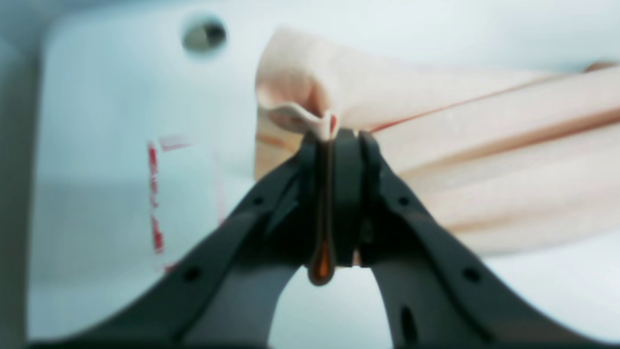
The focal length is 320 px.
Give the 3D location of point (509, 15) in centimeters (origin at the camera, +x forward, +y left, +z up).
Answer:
(40.5, -27.0, 21.6)

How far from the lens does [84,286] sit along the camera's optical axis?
0.377 m

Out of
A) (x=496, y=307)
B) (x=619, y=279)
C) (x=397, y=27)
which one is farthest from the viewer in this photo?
(x=397, y=27)

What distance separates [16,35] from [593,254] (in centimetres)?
86.5

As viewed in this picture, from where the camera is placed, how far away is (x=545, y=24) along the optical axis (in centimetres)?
39.2

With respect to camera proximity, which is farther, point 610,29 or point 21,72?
point 21,72

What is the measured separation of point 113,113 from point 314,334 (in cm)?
38.2

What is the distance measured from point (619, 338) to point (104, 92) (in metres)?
0.670

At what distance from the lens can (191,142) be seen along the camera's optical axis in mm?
414

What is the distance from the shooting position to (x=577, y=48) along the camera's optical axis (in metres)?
0.375

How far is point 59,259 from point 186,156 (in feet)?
0.603

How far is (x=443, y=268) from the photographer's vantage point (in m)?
0.062

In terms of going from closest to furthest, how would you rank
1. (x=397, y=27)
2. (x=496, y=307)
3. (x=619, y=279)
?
(x=496, y=307) → (x=619, y=279) → (x=397, y=27)

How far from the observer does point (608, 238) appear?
1.027 feet

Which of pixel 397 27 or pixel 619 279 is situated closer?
pixel 619 279

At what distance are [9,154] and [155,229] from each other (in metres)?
0.317

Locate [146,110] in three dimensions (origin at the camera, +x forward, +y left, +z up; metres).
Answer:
(0.439, 0.216, 0.085)

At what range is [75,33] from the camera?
19.91 inches

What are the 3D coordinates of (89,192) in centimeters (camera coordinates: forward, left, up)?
(41.3, 27.0, -2.2)

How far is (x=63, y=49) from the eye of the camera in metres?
0.497

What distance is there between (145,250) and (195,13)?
1.132ft

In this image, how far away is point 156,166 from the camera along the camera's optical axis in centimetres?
41.0

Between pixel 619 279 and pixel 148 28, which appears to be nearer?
pixel 619 279
